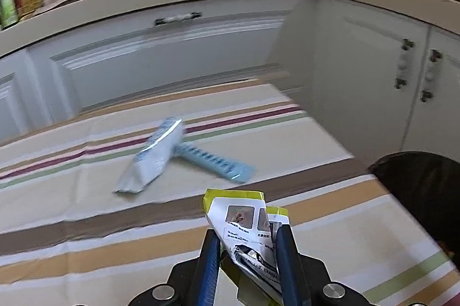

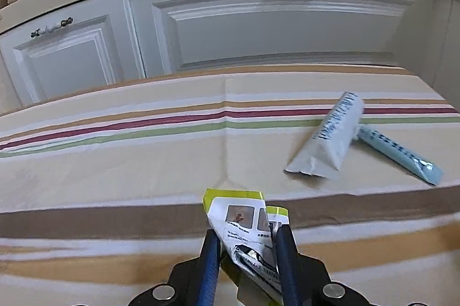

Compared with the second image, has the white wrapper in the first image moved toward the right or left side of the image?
left
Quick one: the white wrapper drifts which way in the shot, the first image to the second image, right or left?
right
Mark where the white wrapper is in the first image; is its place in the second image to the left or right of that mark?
right
